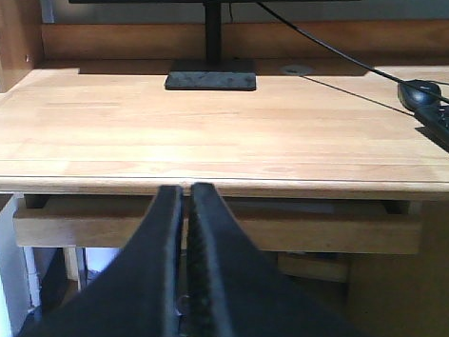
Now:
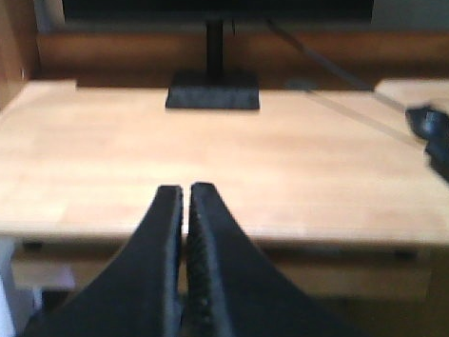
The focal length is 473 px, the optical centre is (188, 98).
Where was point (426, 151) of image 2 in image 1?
[416, 116]
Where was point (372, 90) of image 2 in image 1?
[365, 74]
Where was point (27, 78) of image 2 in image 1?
[31, 65]
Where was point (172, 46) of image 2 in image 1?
[172, 35]
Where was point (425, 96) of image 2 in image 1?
[416, 76]
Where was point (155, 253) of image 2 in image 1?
on the gripper
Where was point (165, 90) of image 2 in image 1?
[165, 74]
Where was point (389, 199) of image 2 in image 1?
[380, 155]
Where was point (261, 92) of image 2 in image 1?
[257, 76]
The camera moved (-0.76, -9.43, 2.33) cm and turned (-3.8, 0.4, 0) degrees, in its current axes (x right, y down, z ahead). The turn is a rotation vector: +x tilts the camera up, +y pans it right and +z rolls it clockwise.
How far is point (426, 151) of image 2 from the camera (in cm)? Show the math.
Same point in image 1: (416, 116)
Lens distortion: small
Corrected for the turn = (416, 116) rotated by (3.8, -0.4, 0) degrees = (412, 85)
Disparity in y = 85 − 151 = -66 px
Pixels from centre = 85 − 98 = -13 px
Depth = (focal length × move down − pixels from centre × move ahead) ÷ disparity = (473 × (-9.43) − (-13) × 2.33) ÷ (-66) = (-4460.39 − (-30.29)) ÷ (-66) = -4430.1 ÷ (-66) = 67.1 cm
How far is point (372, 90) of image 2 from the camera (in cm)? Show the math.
Same point in image 1: (365, 74)
Lens distortion: small
Corrected for the turn = (365, 74) rotated by (3.8, -0.4, 0) degrees = (362, 42)
Disparity in y = 42 − 90 = -48 px
Pixels from centre = 42 − 98 = -56 px
Depth = (focal length × move down − pixels from centre × move ahead) ÷ disparity = (473 × (-9.43) − (-56) × 2.33) ÷ (-48) = (-4460.39 − (-130.48)) ÷ (-48) = -4329.91 ÷ (-48) = 90.2 cm
